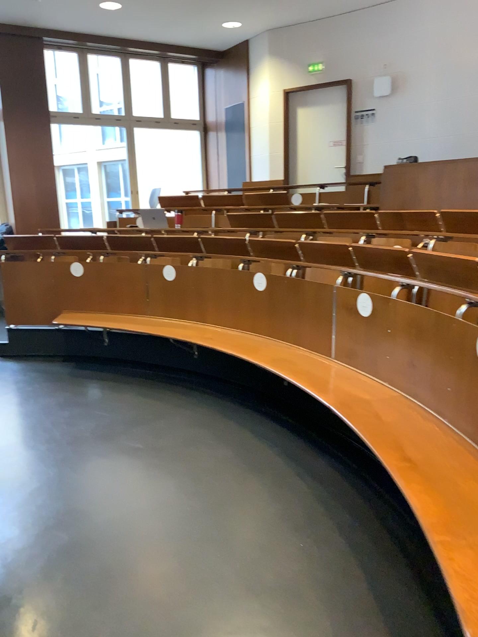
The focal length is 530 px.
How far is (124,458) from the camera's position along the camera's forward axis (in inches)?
129

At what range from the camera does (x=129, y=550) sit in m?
2.39

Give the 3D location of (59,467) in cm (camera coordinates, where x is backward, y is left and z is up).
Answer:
(-317, 107, -94)

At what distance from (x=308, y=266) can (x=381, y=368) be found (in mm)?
1004

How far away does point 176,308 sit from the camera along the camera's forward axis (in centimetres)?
482

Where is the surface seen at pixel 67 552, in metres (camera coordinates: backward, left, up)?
(-2.39, 0.77, -1.09)

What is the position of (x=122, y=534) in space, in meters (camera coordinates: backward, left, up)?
(-2.51, 0.55, -1.06)

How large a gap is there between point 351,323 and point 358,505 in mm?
1132

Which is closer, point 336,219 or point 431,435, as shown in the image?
point 431,435

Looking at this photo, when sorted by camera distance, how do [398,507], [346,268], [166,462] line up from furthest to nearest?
[346,268]
[166,462]
[398,507]

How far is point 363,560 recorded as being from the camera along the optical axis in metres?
2.28

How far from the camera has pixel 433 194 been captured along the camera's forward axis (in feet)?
15.2

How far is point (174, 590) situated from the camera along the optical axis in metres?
2.14

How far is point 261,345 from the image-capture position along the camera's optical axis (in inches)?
151

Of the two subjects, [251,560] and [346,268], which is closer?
[251,560]

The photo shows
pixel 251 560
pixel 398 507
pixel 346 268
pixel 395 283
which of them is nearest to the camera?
pixel 251 560

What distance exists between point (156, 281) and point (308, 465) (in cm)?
246

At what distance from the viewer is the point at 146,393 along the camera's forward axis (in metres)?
4.37

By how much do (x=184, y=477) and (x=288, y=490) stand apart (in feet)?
1.98

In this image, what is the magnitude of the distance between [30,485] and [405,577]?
79.9 inches

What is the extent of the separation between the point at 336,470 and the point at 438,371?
89 centimetres

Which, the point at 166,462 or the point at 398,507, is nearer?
the point at 398,507

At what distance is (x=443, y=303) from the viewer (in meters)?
2.53
